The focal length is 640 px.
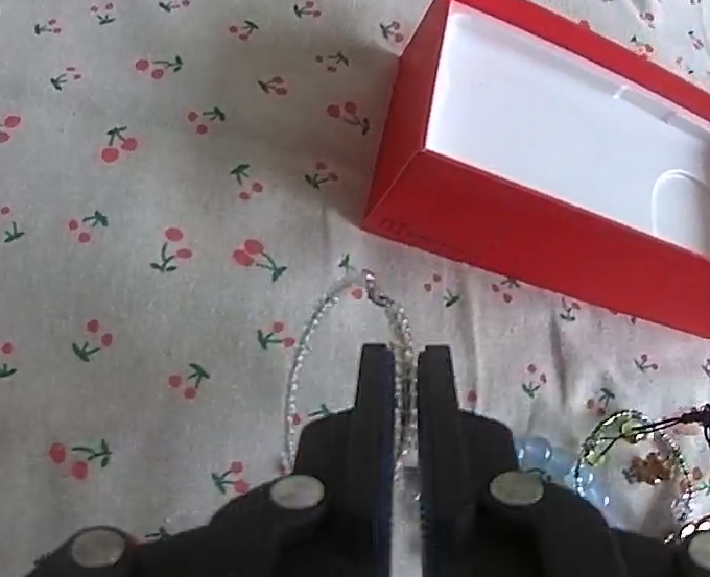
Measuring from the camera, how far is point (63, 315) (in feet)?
0.63

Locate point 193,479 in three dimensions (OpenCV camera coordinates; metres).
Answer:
(-0.049, 0.059, 0.187)

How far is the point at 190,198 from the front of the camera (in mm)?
217

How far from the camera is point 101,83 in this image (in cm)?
22.4

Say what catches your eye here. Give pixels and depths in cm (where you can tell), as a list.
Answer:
- clear bead necklace [315, 340]
- red box [564, 247]: 21.9 cm
- pale blue bracelet [550, 456]

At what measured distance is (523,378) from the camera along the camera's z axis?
23.1 cm

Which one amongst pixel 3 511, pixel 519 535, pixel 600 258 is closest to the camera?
pixel 519 535

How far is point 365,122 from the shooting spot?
25.2cm

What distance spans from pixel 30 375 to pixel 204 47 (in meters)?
0.15

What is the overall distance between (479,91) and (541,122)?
2.8 centimetres

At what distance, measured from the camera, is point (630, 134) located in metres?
0.25

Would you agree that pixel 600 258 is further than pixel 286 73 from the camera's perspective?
No

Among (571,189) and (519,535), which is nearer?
(519,535)

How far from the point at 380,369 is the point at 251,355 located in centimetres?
9.7

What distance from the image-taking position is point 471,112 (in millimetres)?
227

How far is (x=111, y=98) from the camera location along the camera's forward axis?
0.22 meters

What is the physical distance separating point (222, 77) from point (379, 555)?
0.21 meters

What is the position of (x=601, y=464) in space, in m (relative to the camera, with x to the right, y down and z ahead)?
(0.094, 0.071, 0.230)
